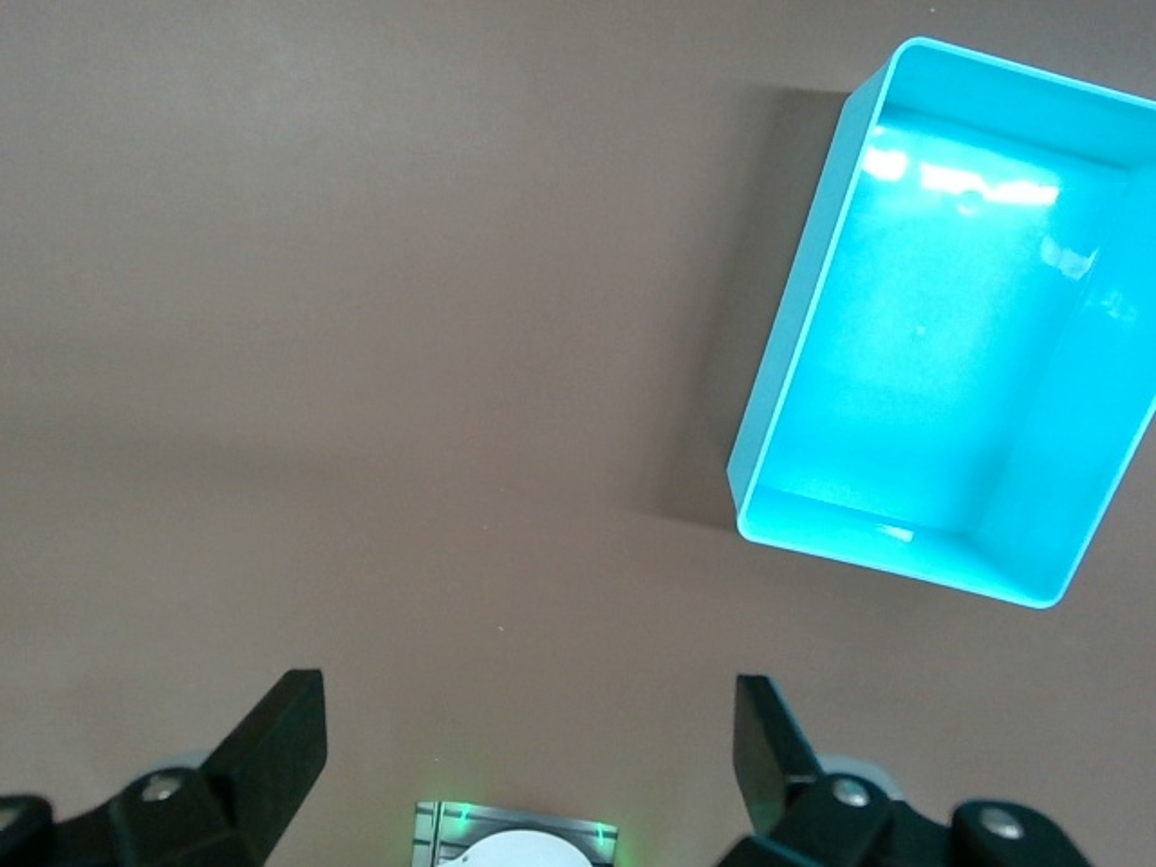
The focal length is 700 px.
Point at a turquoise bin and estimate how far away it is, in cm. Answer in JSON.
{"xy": [949, 410], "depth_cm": 55.8}
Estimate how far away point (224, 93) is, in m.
0.500
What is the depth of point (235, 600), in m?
0.608
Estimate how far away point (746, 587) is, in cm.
60.2
